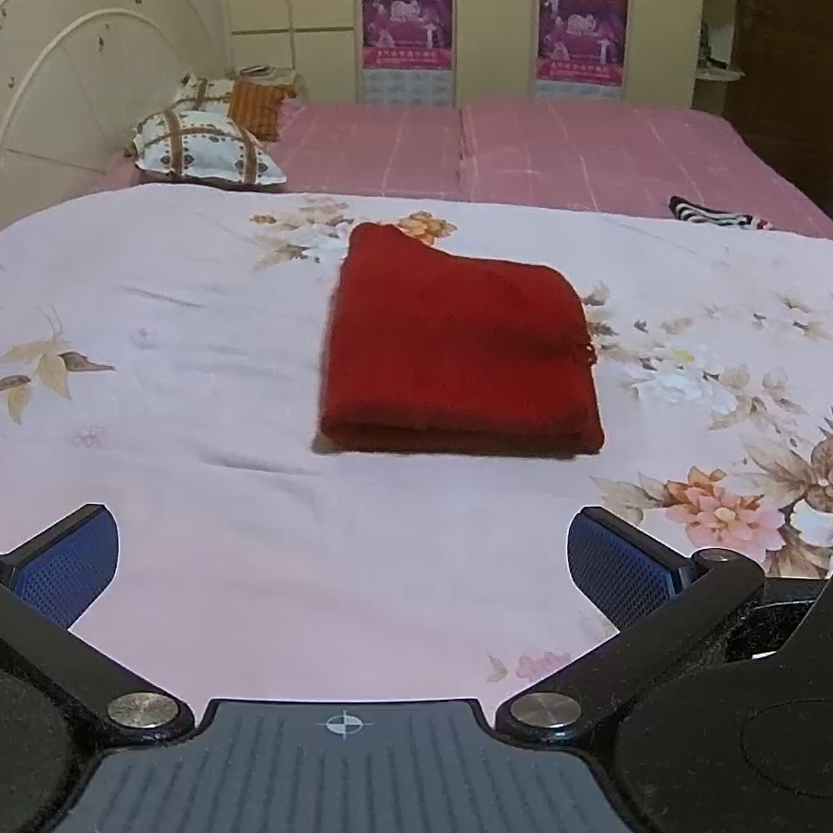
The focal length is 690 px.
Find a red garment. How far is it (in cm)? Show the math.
Position in the image: (461, 347)
Opposite edges: (326, 335), (592, 346)
Size in pixels = √((592 - 326)² + (346 - 335)²) = 266 px
Physical size ≈ 23.1 cm
Distance from the camera = focal length · physical size / size in pixels = 690 · 23.1 / 266 = 59.9 cm
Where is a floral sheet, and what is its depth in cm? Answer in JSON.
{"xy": [162, 374], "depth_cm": 57.0}
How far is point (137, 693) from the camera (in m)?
0.064
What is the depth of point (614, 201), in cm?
148.0
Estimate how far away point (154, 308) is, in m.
0.661
